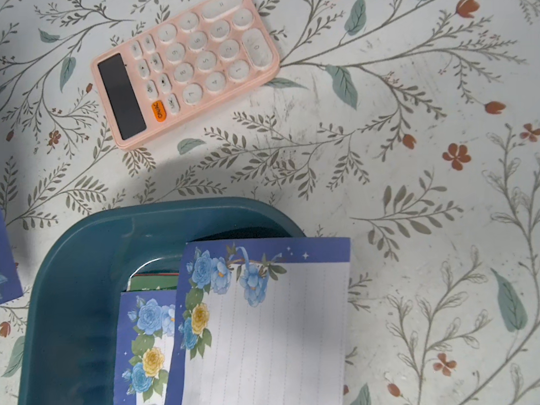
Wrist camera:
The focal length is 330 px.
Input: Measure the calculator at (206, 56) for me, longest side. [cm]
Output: 14.0 cm
